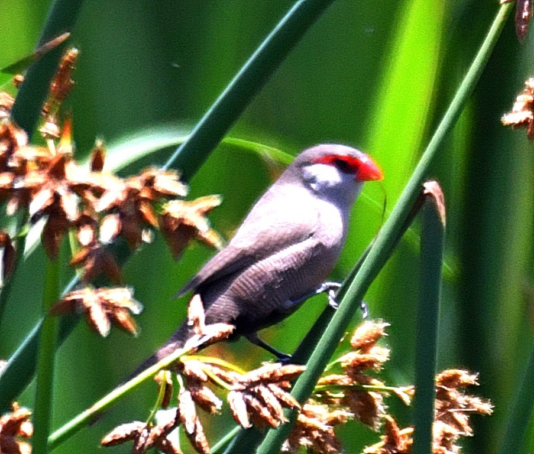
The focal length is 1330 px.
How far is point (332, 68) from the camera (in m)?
0.428
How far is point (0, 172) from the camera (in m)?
0.235
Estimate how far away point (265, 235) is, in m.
0.379
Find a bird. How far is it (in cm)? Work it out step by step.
Location: (280, 248)
Edges: (132, 375), (361, 152)
Size in the image = sqrt((361 - 132)^2 + (375 - 152)^2) = 320 px
Physical size: about 9.2 cm
Distance = focal length * physical size / size in the image = 1330 * 9.2 / 320 = 38.2 cm
